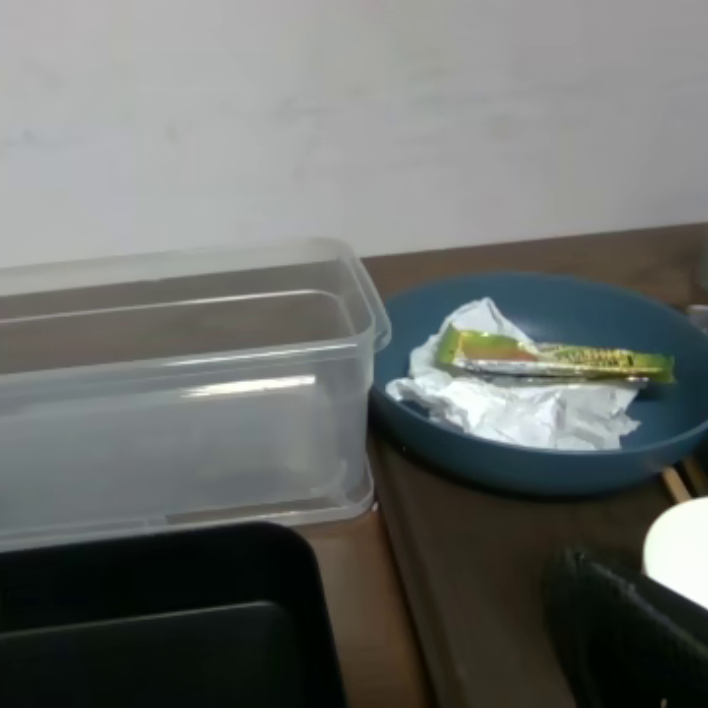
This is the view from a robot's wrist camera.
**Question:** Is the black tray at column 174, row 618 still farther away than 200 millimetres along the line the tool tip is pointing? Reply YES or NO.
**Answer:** NO.

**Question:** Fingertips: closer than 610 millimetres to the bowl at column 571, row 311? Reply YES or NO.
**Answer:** YES.

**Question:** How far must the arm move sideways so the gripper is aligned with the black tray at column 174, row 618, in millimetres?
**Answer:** 41 millimetres left.

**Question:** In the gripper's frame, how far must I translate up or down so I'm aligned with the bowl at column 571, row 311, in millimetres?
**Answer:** 93 millimetres down.

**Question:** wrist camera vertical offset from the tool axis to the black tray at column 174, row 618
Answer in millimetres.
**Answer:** 162 millimetres down.

